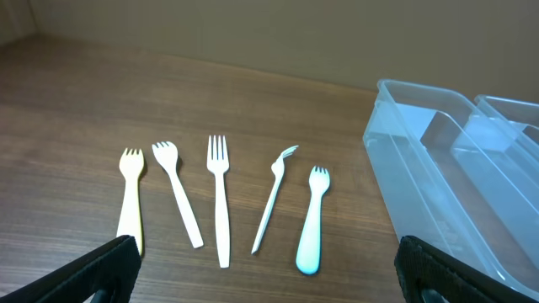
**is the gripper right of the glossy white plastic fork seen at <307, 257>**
no

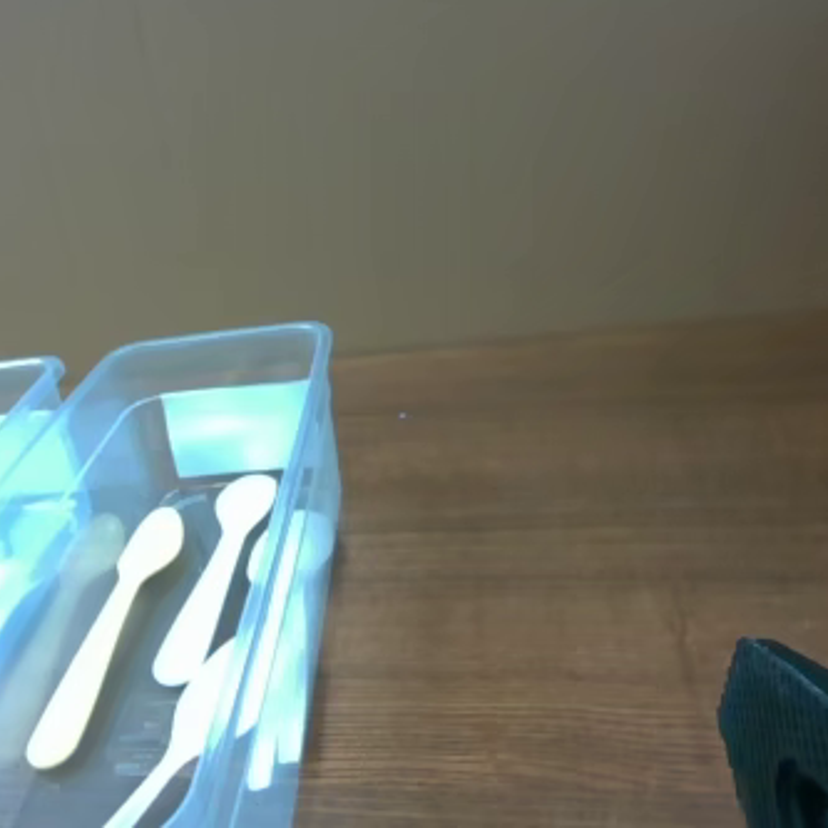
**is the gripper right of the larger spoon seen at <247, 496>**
yes

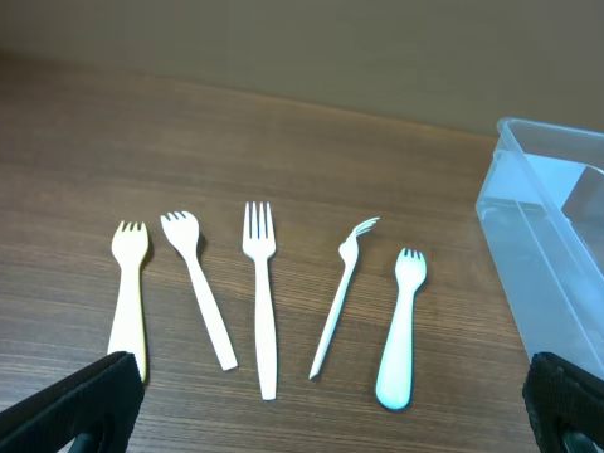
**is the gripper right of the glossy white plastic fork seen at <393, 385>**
no

